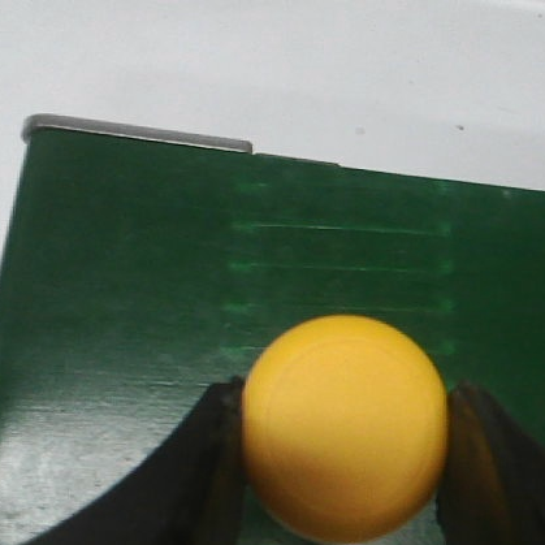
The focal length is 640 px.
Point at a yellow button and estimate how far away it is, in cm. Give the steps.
Location: (345, 427)
Edges: (345, 315), (345, 544)
Size in the image = 544 - 315 = 229 px
Real size ≈ 4.1 cm
Depth = focal length · real size / size in the image = 640 · 4.1 / 229 = 11.5 cm
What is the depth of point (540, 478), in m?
0.09
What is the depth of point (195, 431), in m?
0.10
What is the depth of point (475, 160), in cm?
33.5
